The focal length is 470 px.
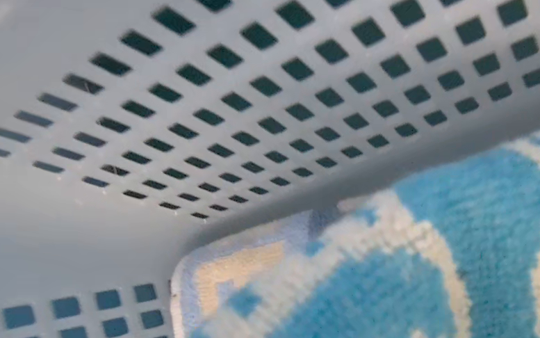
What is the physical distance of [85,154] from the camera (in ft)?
0.609

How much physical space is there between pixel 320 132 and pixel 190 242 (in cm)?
9.3

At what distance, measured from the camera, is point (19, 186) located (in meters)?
0.192

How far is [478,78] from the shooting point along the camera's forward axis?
0.470ft

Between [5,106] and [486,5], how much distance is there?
0.446 feet

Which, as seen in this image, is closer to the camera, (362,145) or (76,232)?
(362,145)

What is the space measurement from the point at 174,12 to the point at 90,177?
0.082m

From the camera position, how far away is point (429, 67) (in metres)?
0.142

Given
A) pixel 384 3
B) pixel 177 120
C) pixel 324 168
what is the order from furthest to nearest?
pixel 324 168, pixel 177 120, pixel 384 3

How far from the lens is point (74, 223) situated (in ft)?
0.680

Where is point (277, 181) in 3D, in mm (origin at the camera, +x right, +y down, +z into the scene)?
(4, 5, 200)

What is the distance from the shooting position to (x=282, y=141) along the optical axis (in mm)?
179

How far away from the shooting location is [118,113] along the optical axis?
168mm

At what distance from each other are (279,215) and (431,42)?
0.363 ft

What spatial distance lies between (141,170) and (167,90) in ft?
0.147

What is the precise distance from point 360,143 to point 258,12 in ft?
0.209

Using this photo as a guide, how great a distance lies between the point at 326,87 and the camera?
0.153m

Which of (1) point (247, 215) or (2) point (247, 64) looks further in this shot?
(1) point (247, 215)

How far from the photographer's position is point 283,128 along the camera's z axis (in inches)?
6.79

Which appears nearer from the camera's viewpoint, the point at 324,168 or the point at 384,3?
the point at 384,3

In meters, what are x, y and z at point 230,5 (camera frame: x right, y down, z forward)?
(-0.007, -0.036, 0.131)

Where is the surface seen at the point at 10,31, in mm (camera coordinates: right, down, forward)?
(-58, -28, 142)

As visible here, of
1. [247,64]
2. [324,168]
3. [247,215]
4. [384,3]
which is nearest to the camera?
[384,3]
